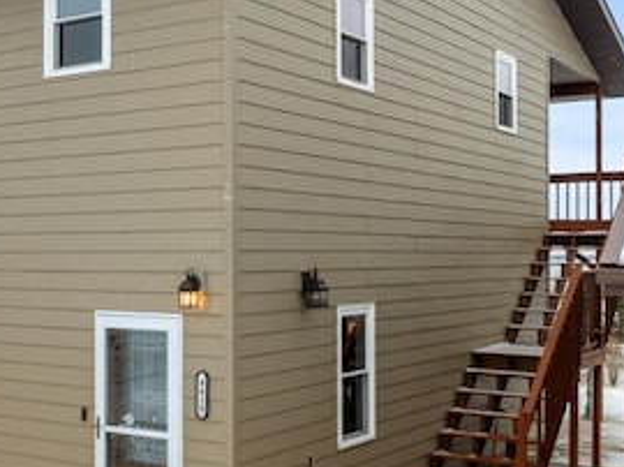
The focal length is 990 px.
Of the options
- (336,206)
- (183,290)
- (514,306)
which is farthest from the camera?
(514,306)

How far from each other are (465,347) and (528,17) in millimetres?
4488

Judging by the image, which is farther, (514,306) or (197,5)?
(514,306)

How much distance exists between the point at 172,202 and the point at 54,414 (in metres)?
2.20

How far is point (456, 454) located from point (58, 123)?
5.50 metres

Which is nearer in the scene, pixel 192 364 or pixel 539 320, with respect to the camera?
pixel 192 364

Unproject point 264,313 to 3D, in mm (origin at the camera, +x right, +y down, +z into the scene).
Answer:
(-370, 613, 7684)

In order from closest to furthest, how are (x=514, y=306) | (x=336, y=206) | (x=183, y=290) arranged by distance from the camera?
(x=183, y=290) → (x=336, y=206) → (x=514, y=306)

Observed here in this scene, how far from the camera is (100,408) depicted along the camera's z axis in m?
7.92

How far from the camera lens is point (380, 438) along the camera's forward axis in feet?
31.2

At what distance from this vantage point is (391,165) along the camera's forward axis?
9.74 metres

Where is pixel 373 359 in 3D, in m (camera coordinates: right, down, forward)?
(0.54, 1.16, 9.38)

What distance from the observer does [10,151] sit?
8.42m

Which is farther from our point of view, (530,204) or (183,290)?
(530,204)

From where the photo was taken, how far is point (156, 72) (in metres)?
7.59

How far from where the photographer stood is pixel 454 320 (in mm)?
11079

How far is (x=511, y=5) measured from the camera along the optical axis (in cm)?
1265

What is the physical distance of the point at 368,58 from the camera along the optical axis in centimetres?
929

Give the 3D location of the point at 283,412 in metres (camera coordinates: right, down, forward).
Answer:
(-0.24, 1.42, 7.98)

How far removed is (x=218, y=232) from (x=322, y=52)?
211 centimetres

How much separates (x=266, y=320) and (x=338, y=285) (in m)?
1.20

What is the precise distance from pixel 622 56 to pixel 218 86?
988cm

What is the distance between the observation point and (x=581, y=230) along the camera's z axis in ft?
44.6
